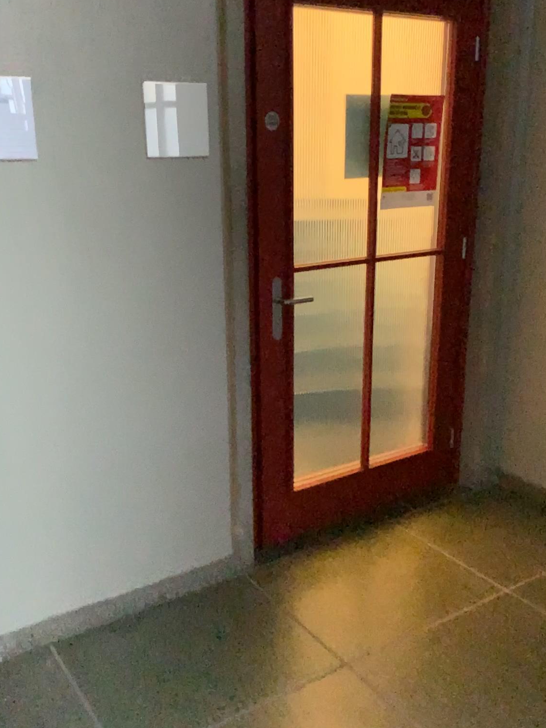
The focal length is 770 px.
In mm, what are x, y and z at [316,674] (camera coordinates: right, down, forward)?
(131, 934, 2310)

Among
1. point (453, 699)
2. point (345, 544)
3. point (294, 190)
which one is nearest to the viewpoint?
point (453, 699)

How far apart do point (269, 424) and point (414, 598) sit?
0.80 metres

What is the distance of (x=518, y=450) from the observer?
11.4 ft

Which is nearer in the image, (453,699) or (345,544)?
(453,699)

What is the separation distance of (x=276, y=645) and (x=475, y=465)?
150 cm

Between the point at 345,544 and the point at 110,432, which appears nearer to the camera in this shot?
the point at 110,432

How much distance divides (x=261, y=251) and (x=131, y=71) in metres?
0.73

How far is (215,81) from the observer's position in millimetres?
2387

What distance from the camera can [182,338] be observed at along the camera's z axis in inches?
99.6

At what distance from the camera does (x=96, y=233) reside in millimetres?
2287

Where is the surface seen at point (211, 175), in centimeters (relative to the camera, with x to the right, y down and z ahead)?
(-20, -60, 246)

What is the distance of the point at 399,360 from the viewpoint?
3.18 metres

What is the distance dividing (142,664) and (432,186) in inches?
80.9

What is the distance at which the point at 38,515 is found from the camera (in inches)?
94.0

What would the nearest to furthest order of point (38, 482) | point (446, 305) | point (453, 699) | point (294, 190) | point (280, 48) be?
point (453, 699) → point (38, 482) → point (280, 48) → point (294, 190) → point (446, 305)

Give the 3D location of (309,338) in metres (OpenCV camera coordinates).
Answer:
(0.13, -0.10, 2.85)

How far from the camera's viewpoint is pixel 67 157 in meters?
2.19

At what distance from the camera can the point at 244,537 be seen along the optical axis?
282 cm

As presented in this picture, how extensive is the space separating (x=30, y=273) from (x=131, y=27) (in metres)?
0.77

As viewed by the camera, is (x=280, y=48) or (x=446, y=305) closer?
(x=280, y=48)

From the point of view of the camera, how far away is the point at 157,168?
2.34 m

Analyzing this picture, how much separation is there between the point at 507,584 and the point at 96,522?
1.47 meters
